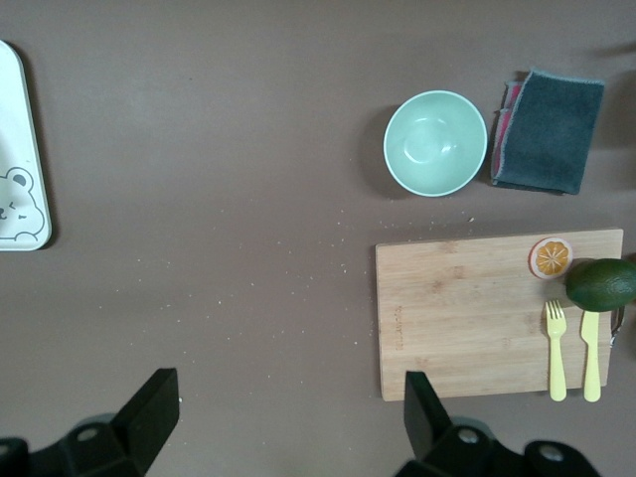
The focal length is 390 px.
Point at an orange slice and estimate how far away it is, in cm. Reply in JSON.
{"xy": [551, 257], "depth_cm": 51.1}
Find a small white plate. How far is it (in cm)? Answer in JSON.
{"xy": [25, 219], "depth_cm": 51.8}
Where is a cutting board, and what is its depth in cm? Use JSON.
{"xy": [462, 315], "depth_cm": 53.2}
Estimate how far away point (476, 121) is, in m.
0.438
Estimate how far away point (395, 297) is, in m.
0.528
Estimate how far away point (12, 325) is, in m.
0.559
